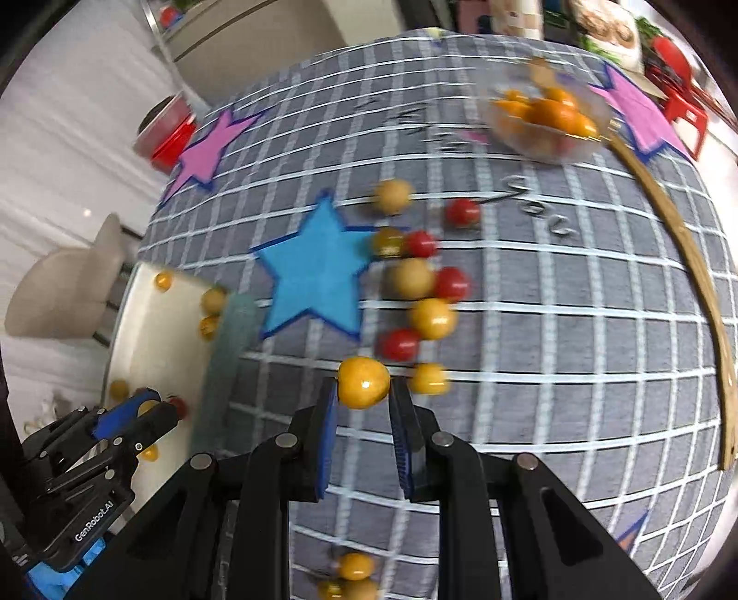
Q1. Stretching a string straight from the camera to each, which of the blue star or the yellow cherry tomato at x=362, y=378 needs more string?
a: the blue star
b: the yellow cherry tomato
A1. a

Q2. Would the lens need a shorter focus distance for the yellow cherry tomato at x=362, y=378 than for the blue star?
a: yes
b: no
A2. a

